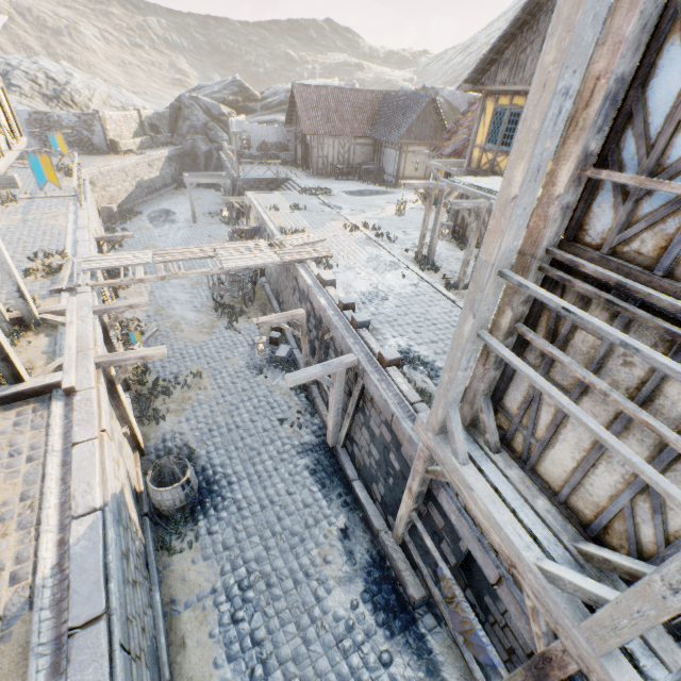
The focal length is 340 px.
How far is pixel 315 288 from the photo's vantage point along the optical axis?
447 inches

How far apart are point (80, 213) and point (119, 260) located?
6963 mm

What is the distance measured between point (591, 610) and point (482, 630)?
219 centimetres

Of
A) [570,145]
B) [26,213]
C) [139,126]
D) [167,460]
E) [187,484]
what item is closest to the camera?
[570,145]

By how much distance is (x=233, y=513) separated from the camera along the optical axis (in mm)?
8359

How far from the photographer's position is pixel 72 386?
6.77 m

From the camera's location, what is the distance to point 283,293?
15.2m

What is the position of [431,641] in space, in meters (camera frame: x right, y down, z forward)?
(1.63, 5.40, 6.11)

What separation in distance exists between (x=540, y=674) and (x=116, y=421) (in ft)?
29.4

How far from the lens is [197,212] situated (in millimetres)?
28672

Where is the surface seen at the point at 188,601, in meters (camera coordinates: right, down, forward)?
(-3.01, 5.19, 6.77)

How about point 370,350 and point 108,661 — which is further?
point 370,350

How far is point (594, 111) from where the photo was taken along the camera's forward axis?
308cm

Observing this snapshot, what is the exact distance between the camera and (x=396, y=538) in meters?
7.35

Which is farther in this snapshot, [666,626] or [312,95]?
[312,95]

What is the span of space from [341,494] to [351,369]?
10.7 feet

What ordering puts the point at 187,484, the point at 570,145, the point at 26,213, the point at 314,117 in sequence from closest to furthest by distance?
1. the point at 570,145
2. the point at 187,484
3. the point at 26,213
4. the point at 314,117

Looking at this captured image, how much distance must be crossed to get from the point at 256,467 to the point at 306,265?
722 centimetres

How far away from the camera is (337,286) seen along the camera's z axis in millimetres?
11641

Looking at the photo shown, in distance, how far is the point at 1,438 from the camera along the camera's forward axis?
19.5 ft

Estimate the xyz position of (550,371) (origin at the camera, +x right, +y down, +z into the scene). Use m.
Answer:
(2.67, 0.40, 4.33)

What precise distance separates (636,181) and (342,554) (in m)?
8.05
